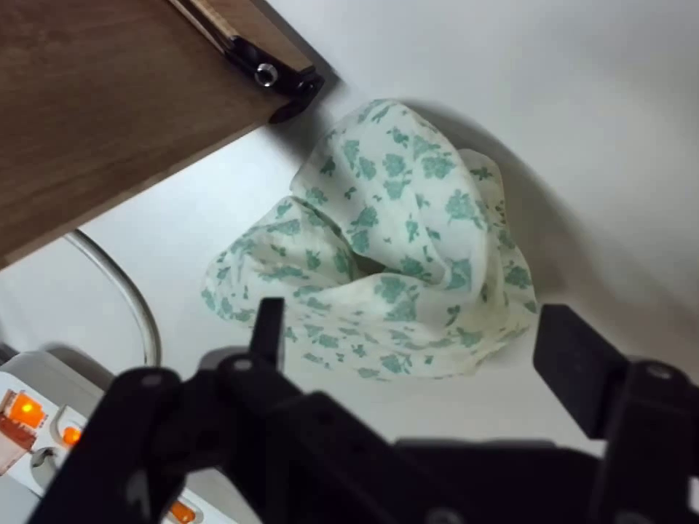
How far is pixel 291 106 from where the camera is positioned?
0.304 m

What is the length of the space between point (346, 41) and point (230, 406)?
253mm

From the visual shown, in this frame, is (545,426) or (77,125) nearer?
(77,125)

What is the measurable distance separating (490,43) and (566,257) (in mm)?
130

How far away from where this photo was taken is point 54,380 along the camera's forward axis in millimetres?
363

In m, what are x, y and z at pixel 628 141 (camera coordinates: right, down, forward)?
(0.151, -0.066, 0.302)

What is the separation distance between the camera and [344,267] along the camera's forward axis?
10.28 inches

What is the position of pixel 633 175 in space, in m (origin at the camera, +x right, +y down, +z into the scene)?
(0.156, -0.048, 0.306)

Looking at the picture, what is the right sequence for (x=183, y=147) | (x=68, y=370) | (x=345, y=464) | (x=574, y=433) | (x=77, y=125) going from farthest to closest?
(x=68, y=370) > (x=574, y=433) > (x=183, y=147) > (x=77, y=125) > (x=345, y=464)

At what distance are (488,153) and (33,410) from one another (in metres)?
0.343

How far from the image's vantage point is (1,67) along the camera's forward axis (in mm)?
189

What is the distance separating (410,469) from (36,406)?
0.361 m

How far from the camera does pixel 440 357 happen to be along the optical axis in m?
0.249

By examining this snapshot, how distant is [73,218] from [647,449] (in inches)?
6.74

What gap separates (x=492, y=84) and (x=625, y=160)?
8.4cm

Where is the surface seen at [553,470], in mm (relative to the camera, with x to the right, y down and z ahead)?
(34, 35, 93)

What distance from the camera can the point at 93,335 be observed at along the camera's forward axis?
1.265 ft

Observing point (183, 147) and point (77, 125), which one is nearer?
point (77, 125)

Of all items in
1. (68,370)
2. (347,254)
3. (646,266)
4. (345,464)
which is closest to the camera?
(345,464)

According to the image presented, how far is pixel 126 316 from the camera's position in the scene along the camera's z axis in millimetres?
376

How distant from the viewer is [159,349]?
1.249 ft

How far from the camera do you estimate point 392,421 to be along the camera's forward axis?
14.32 inches

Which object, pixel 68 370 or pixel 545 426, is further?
pixel 68 370
